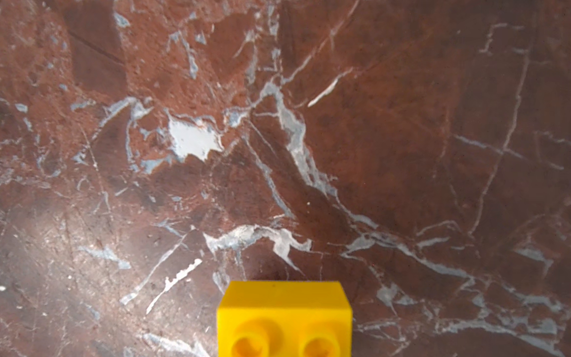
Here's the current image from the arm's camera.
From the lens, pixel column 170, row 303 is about 13.3 centimetres away.
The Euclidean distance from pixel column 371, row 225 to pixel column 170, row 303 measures 8.7 centimetres.
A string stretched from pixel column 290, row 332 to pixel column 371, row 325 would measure 7.1 centimetres.
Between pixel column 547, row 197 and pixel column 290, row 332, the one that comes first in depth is pixel column 290, row 332.
